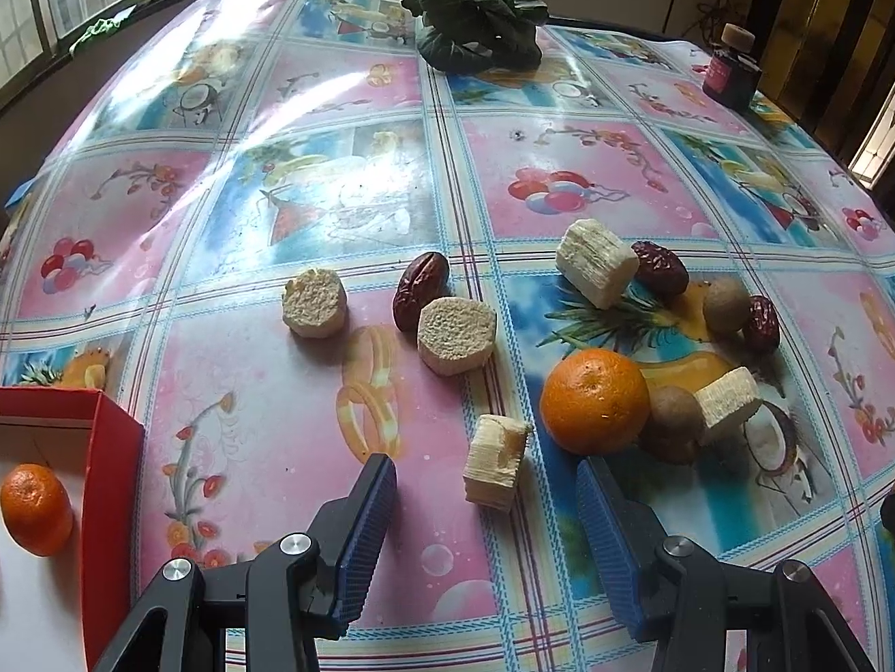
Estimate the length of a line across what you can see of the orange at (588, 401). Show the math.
Actual size ≈ 3.3 cm
Edge pixels: (540, 401), (649, 401)
Apparent size = 649 − 540 = 109 px
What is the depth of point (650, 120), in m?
0.268
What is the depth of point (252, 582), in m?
0.063
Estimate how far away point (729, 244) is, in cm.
19.7
